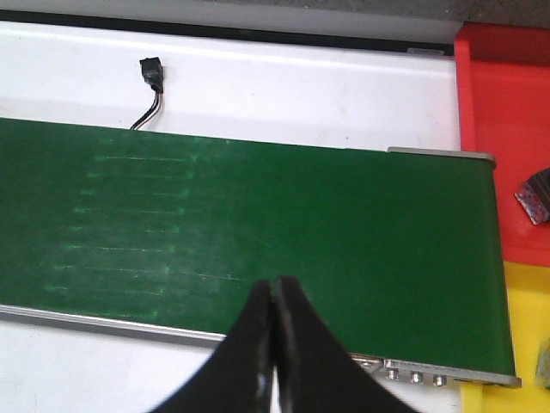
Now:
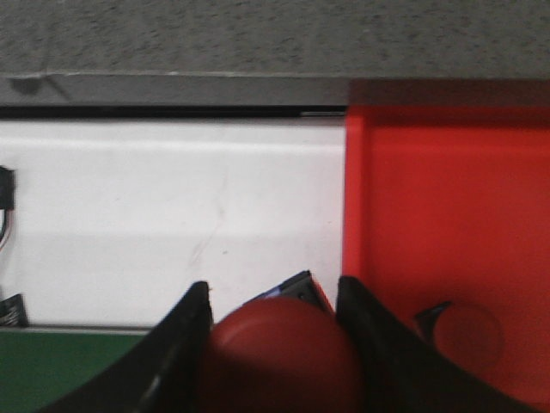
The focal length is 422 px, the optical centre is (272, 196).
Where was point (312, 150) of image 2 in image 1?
[419, 73]
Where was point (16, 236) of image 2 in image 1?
[163, 111]
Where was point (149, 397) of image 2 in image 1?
on the gripper
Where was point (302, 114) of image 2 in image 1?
[408, 49]
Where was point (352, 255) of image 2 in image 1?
[468, 129]
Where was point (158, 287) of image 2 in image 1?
hidden
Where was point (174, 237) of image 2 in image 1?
[302, 124]
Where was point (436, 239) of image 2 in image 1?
[528, 139]
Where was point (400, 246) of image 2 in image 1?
[499, 142]
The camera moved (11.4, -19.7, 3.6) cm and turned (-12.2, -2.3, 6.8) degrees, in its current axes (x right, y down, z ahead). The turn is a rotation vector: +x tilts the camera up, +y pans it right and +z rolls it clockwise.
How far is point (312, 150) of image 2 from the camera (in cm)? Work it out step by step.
In image 1: (419, 73)
Lens distortion: small
Without the rotation = (419, 73) rotated by (12.2, 2.3, -6.8) degrees = (431, -56)
Disparity in y = -56 - 150 = -206 px
Pixels from centre = -56 - 196 = -252 px
Depth = (focal length * move down - pixels from centre * move ahead) / disparity = (422 * (-19.7) - (-252) * 3.6) / (-206) = (-8313.4 - (-907.2)) / (-206) = -7406.2 / (-206) = 36.0 cm
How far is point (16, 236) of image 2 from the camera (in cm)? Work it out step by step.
In image 1: (163, 111)
Lens distortion: small
Without the rotation = (163, 111) rotated by (12.2, 2.3, -6.8) degrees = (159, 27)
Disparity in y = 27 - 236 = -209 px
Pixels from centre = 27 - 196 = -169 px
Depth = (focal length * move down - pixels from centre * move ahead) / disparity = (422 * (-19.7) - (-169) * 3.6) / (-209) = (-8313.4 - (-608.4)) / (-209) = -7705 / (-209) = 36.9 cm
